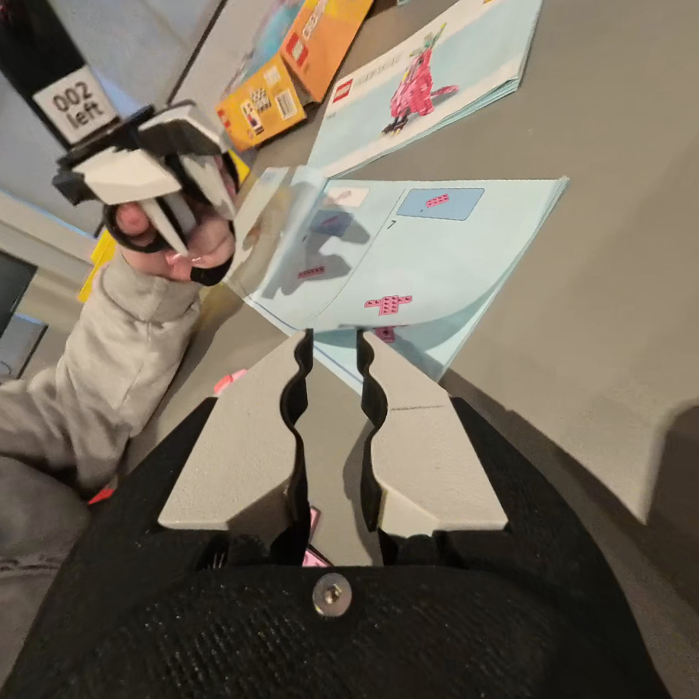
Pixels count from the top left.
In this image, the depth of the point at (284,120) is roughly 39.8 centimetres.
Relative to the camera, the point at (313,392) sits at a depth of 20.2 centimetres.
Going straight from the point at (155,206) to the point at (284,120) covers 29.3 centimetres.
